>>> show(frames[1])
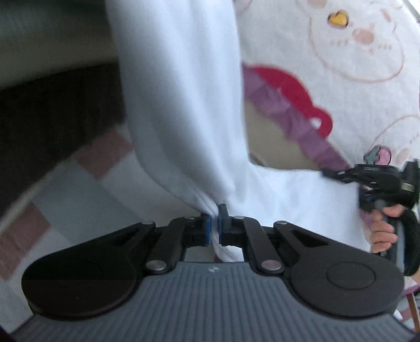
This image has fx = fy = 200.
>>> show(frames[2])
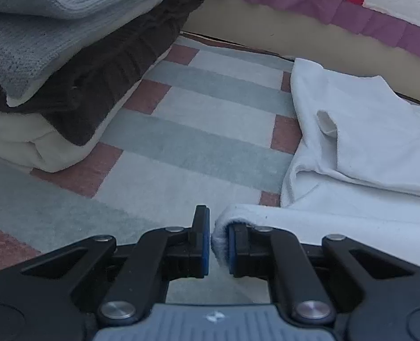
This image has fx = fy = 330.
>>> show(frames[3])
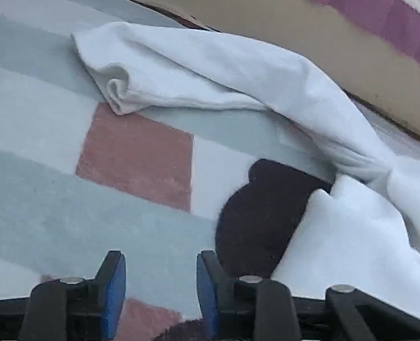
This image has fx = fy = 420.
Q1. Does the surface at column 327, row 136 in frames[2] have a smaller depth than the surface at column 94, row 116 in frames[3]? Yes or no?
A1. No.

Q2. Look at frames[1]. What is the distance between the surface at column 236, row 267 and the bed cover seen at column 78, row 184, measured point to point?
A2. 17.2 cm.

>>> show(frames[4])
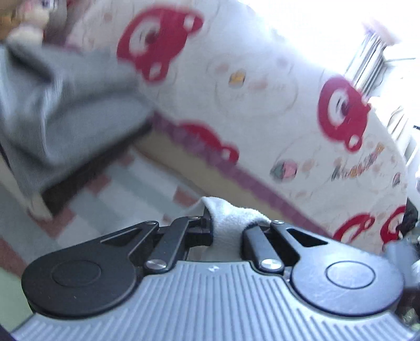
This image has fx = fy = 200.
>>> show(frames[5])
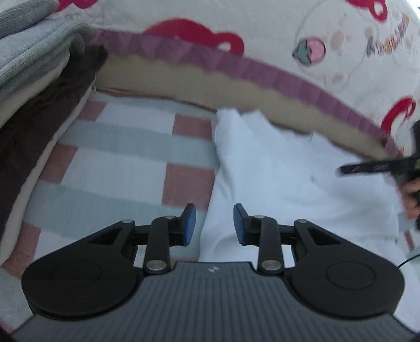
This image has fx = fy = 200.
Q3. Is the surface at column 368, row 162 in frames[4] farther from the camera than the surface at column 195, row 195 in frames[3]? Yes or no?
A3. Yes.

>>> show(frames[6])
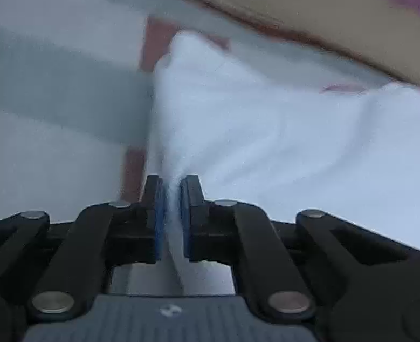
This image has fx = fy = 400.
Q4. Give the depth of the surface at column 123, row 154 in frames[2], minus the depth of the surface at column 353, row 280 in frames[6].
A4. 24.7 cm.

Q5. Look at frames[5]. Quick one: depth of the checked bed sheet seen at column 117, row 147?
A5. 28.1 cm.

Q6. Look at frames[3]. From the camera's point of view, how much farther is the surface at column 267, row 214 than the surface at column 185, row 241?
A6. 5.2 cm.

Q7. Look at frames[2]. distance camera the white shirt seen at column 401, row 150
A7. 35.6 cm.

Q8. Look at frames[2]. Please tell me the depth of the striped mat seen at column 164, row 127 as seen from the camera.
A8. 35.8 cm.

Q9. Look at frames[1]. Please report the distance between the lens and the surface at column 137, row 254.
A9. 7.1 cm.

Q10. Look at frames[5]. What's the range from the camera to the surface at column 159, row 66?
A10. 33.1 cm.

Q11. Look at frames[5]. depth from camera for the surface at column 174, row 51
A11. 31.4 cm.

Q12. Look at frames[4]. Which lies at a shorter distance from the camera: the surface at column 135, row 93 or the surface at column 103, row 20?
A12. The surface at column 135, row 93.

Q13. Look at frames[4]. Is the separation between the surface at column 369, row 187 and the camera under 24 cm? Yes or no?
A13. No.

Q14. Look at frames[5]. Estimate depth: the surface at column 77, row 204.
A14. 19.8 cm.

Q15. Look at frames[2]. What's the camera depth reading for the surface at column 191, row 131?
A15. 36.2 cm.

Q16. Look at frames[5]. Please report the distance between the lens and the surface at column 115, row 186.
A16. 23.5 cm.

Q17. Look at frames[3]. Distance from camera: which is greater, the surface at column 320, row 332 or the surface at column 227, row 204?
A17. The surface at column 227, row 204.

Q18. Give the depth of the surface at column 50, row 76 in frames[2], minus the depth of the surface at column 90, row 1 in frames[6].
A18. -8.0 cm.

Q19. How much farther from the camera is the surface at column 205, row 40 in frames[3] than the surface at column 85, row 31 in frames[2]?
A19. 18.9 cm.

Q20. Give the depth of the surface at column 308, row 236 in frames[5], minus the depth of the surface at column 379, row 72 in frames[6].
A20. -33.3 cm.

